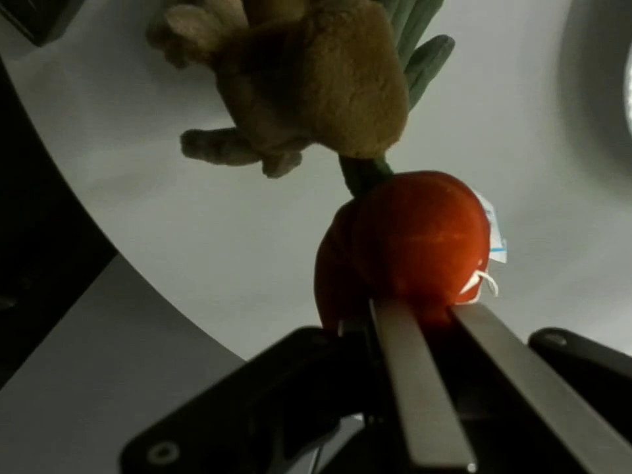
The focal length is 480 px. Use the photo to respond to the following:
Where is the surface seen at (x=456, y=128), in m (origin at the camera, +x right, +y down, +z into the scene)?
(0.101, -0.078, 0.346)

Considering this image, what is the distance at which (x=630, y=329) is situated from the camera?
416mm

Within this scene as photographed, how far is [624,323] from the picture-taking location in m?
0.414

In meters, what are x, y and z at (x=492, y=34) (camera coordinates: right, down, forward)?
(0.109, -0.125, 0.300)

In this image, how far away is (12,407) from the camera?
137.1 cm

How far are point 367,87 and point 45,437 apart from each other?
146.1 cm

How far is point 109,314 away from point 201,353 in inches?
14.92

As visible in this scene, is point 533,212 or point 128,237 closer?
point 533,212

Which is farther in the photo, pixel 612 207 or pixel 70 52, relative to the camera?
pixel 70 52

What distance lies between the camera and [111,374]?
1372 mm

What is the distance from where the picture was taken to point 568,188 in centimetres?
35.0

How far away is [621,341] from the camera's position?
0.428 m

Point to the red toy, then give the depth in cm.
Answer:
[419,230], 13.3 cm

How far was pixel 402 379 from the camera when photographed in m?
0.096

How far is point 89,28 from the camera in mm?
388

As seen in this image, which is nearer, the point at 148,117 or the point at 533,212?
the point at 533,212

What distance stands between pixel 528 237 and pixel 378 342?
1.043ft
